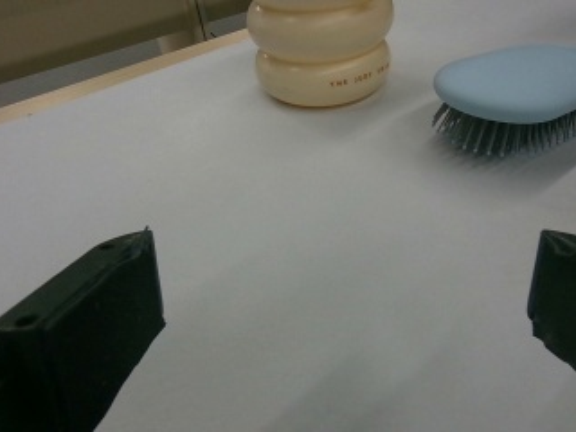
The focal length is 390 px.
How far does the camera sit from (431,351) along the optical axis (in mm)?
143

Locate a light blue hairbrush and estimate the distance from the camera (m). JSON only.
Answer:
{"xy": [517, 85], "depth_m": 0.207}

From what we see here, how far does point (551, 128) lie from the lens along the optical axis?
9.02 inches

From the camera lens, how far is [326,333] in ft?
0.51

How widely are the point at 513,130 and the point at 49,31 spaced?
157.7cm

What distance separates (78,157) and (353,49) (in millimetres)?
198

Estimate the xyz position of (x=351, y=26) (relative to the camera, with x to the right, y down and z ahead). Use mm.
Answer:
(40, -119, 242)

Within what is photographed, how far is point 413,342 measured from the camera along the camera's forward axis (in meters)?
0.15

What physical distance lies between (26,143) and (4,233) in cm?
10.2

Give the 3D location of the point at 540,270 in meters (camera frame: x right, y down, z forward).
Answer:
(0.051, 0.011, 0.076)

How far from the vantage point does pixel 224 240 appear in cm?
20.0

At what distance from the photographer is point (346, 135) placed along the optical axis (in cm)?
25.7

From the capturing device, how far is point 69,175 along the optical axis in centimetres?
25.9

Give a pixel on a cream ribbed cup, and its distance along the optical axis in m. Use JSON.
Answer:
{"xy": [323, 49], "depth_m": 0.249}

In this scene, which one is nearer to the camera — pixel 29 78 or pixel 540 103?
pixel 540 103

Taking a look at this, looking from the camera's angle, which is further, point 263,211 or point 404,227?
point 263,211

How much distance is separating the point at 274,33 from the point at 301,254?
15.5 centimetres

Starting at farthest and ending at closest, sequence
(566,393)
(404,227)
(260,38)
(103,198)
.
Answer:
1. (260,38)
2. (103,198)
3. (404,227)
4. (566,393)

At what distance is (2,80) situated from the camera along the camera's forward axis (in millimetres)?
1367
